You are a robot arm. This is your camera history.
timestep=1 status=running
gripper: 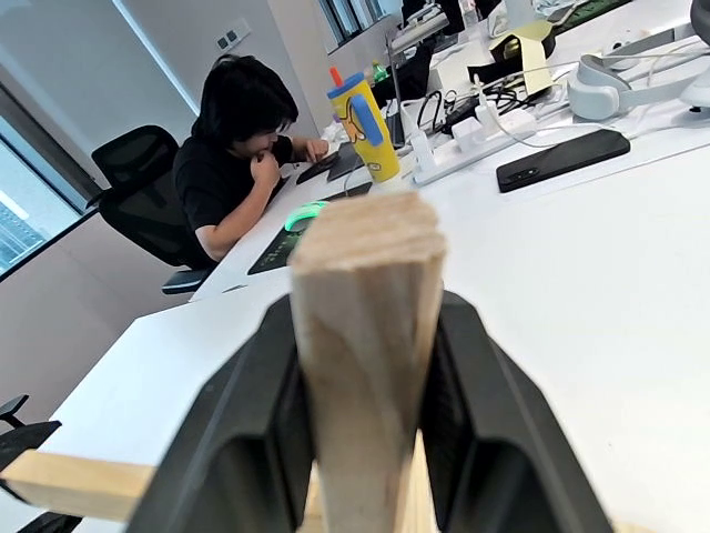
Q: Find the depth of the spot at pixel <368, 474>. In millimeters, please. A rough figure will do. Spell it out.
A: seventy-seven millimetres
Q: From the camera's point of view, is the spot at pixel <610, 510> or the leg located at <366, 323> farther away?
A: the spot at pixel <610, 510>
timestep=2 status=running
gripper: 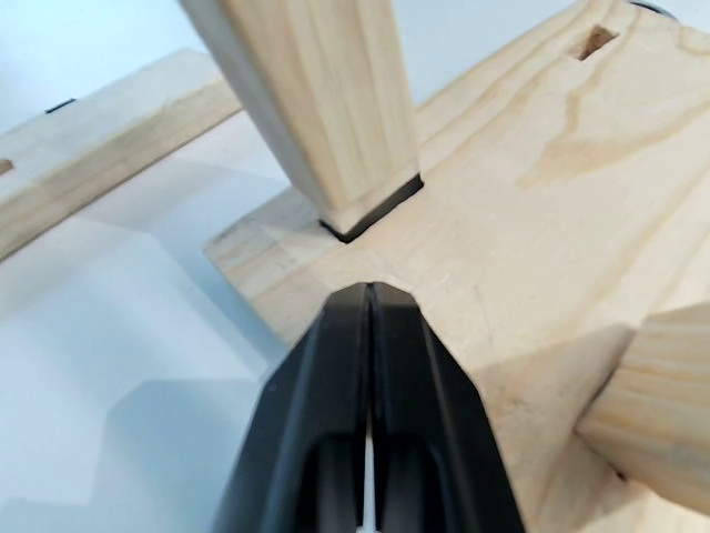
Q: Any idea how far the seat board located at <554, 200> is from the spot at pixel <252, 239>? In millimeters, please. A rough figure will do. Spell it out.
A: one hundred six millimetres
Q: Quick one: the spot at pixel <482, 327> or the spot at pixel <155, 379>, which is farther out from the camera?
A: the spot at pixel <155, 379>
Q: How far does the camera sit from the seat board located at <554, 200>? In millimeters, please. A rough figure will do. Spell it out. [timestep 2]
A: one hundred eighteen millimetres
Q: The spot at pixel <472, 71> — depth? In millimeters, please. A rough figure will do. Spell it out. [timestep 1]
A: nine hundred fifty-eight millimetres
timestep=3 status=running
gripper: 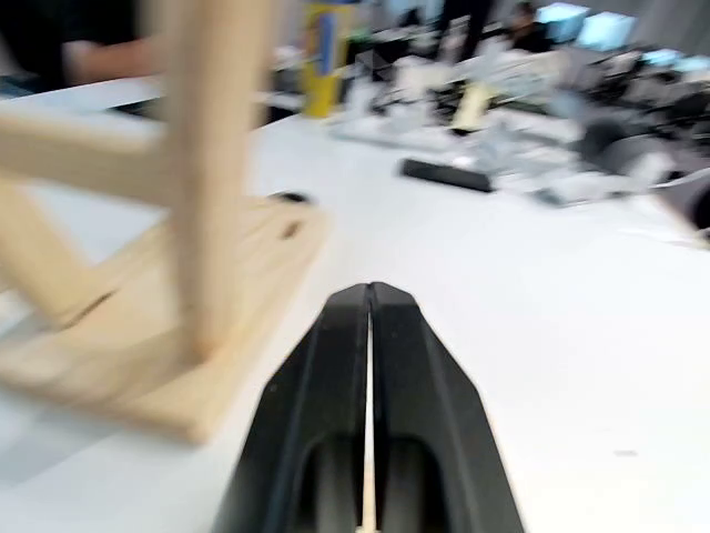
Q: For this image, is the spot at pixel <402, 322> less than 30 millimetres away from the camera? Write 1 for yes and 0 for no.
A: 0
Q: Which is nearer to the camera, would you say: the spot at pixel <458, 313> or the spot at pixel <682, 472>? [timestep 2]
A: the spot at pixel <682, 472>
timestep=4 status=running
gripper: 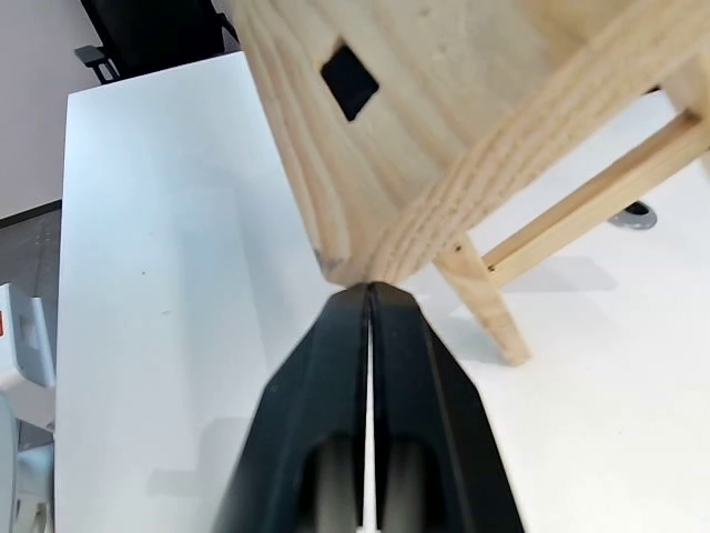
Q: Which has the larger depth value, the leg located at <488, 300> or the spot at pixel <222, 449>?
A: the spot at pixel <222, 449>
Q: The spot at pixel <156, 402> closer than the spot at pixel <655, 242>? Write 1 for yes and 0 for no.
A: 1
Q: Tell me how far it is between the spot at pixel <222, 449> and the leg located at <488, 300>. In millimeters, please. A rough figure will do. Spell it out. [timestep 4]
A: two hundred nine millimetres
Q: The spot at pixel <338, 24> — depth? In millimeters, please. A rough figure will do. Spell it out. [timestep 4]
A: one hundred seventeen millimetres
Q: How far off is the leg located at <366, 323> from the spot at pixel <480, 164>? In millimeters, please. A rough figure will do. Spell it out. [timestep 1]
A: six hundred ten millimetres
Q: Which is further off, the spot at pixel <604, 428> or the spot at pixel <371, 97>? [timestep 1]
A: the spot at pixel <371, 97>
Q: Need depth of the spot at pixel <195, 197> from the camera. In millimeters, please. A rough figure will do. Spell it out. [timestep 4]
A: four hundred twenty-one millimetres
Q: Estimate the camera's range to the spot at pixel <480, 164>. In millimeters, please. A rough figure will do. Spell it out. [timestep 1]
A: five hundred ninety-two millimetres
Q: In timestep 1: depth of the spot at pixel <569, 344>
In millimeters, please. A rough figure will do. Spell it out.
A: two hundred seventy-four millimetres
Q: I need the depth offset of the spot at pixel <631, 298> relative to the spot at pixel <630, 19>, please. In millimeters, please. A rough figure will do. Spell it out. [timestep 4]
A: two hundred thirty-six millimetres
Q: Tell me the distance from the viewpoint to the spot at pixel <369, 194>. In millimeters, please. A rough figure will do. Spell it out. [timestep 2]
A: one hundred ten millimetres
